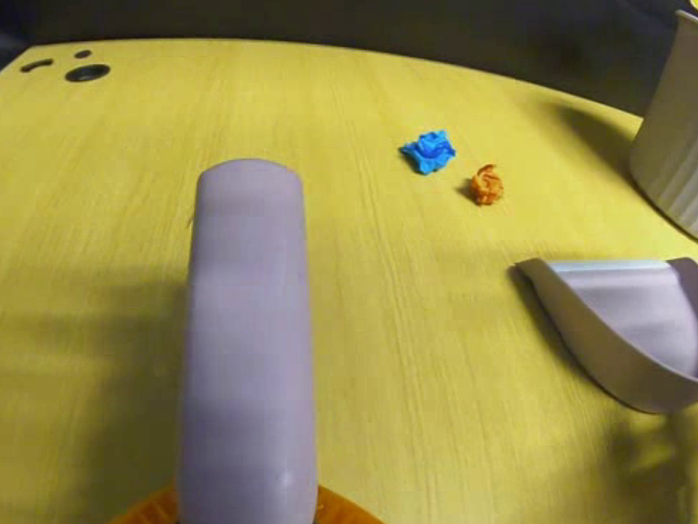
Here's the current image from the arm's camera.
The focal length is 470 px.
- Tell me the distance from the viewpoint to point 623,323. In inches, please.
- 12.0 inches
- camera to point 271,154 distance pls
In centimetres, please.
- 36.6 centimetres
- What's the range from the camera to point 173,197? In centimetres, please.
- 30.4 centimetres
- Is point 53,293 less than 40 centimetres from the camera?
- yep
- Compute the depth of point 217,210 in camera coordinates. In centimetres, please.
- 12.9 centimetres
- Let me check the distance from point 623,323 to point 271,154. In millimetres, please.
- 321 millimetres
